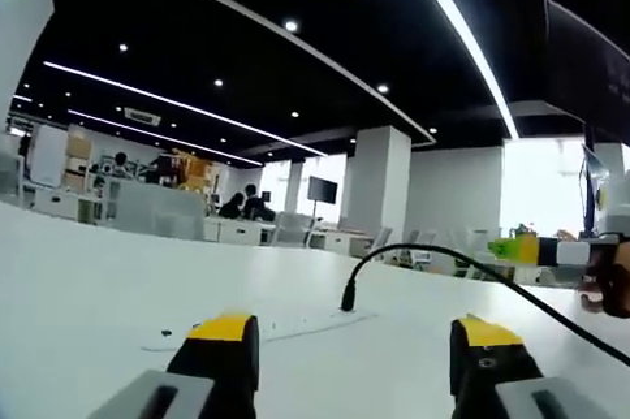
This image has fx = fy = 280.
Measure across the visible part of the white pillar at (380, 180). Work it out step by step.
Real span ≈ 96.0 cm
Endpoints: (354, 178), (408, 184)
Apparent span = √((408 − 354)² + (184 − 178)²) = 54 px
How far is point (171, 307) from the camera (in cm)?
23.0
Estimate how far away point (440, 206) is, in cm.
524.1
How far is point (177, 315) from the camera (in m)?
0.22
